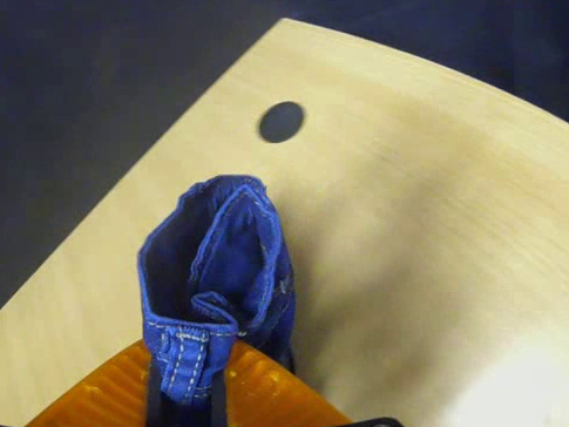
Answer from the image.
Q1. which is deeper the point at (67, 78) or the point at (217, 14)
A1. the point at (217, 14)

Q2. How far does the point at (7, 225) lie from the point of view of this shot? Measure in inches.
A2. roughly 14.7 inches

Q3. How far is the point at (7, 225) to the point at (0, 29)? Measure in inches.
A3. roughly 11.0 inches

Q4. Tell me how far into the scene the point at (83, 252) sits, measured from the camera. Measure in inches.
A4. roughly 16.9 inches

